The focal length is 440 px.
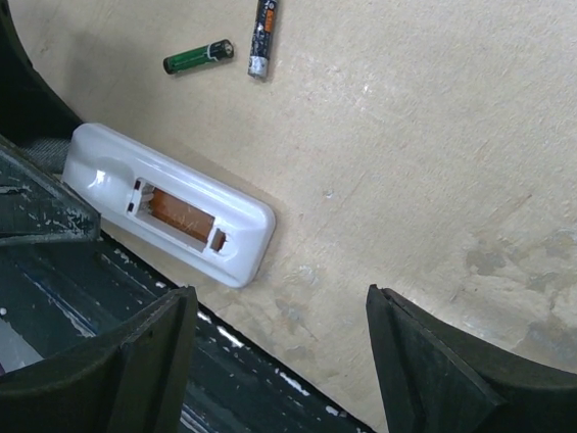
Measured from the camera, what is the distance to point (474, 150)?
19.5 cm

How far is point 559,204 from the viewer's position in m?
0.183

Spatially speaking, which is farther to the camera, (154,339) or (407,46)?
(407,46)

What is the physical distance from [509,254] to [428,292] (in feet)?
0.129

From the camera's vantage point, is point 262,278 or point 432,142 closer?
point 432,142

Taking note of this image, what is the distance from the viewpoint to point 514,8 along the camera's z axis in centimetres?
18.3

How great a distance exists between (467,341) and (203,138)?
0.651 feet

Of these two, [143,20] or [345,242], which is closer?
[345,242]

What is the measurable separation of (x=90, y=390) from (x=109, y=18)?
0.273m

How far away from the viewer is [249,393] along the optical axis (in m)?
0.254

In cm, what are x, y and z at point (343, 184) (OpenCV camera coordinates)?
(2.8, -1.6, 22.2)

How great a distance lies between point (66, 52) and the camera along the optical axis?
0.981ft

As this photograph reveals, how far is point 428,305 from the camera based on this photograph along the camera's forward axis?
0.686 feet

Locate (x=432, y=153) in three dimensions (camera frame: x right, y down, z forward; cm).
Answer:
(6.6, -2.9, 20.3)

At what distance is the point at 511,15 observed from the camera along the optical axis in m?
0.184

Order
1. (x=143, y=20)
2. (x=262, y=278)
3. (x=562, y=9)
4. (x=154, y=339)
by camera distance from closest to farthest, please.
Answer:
(x=154, y=339) < (x=562, y=9) < (x=262, y=278) < (x=143, y=20)

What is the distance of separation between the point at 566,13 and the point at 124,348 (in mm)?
201

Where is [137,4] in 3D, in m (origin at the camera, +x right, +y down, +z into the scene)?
(-0.093, -0.130, 0.270)

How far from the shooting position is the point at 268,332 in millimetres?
249

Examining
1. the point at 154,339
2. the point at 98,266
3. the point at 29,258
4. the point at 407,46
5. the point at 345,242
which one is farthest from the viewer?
the point at 29,258

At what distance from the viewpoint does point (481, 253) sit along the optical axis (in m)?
0.197

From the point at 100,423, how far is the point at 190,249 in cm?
16.9
